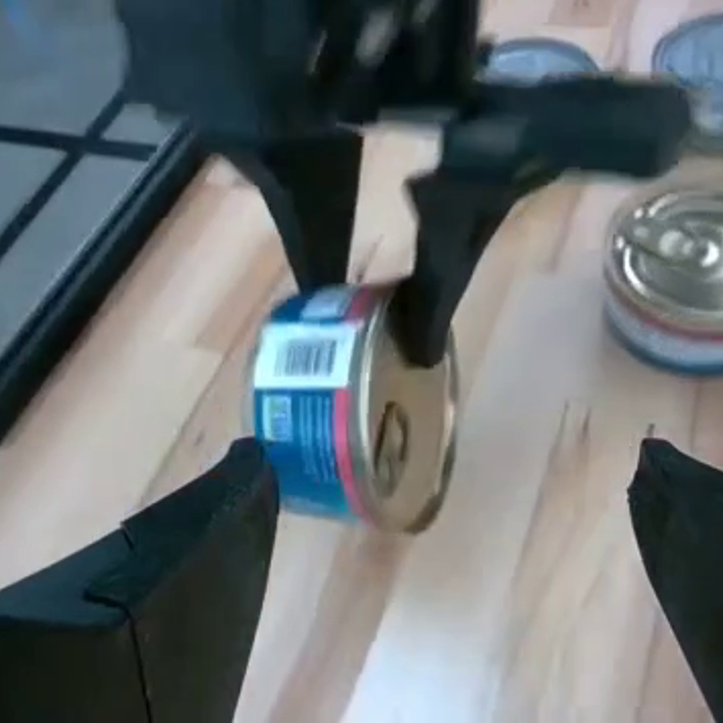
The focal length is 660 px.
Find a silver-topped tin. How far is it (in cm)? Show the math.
Location: (713, 245)
Opposite edges: (713, 182), (713, 373)
Span in pixels = 373 - 182 = 191 px
True span ≈ 8.7 cm
Distance from the camera = focal length * true span / span in pixels = 660 * 8.7 / 191 = 30.1 cm
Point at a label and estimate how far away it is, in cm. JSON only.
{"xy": [691, 355], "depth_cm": 27.8}
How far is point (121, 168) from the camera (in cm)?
191.4
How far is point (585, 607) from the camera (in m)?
0.250
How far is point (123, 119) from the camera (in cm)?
205.1
